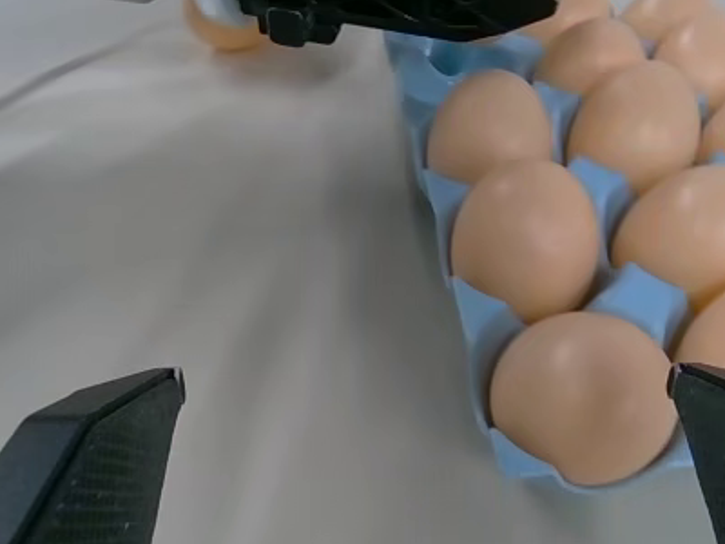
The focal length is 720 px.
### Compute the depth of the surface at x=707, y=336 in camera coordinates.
about 17 centimetres

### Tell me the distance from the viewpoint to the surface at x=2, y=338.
about 22 centimetres

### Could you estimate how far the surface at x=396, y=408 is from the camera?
about 20 centimetres

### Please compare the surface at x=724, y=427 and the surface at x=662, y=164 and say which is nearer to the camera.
the surface at x=724, y=427

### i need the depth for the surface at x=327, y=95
about 33 centimetres

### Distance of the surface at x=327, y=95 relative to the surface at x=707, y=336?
about 21 centimetres

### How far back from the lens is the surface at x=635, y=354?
about 15 centimetres

